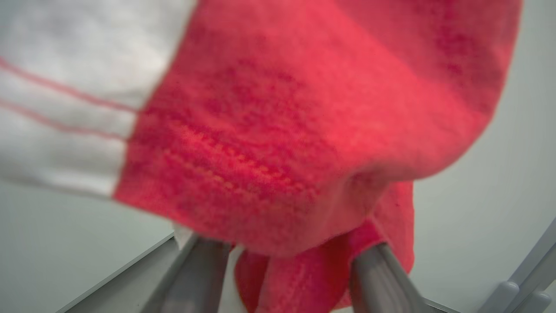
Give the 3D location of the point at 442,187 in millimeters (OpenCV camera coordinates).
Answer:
(395, 77, 502)

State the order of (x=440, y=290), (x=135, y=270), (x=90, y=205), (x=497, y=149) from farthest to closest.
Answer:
(x=135, y=270)
(x=440, y=290)
(x=90, y=205)
(x=497, y=149)

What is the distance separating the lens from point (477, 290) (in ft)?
1.73

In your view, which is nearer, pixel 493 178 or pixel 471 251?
pixel 493 178

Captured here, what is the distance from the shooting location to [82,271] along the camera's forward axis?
501 mm

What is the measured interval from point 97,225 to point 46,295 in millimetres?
176

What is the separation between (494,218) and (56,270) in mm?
1005

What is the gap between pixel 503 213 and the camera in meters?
0.46

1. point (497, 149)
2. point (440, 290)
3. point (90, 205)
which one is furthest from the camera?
point (440, 290)

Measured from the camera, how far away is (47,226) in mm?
417

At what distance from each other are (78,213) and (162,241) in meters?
0.30

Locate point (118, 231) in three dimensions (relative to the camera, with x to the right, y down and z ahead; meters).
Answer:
(-0.429, 0.204, 0.561)

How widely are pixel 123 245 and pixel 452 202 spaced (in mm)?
870

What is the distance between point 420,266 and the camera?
1.895 ft

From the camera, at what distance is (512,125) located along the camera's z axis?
410mm

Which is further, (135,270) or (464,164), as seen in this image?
(135,270)

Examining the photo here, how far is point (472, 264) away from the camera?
515mm

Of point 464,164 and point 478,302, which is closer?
point 464,164

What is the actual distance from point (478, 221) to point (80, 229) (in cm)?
93.5

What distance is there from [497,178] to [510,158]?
0.156 feet

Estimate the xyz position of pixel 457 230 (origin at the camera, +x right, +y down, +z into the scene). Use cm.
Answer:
(44.5, 18.6, 51.2)

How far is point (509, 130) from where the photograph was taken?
0.41 metres

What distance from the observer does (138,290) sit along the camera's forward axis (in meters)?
0.62
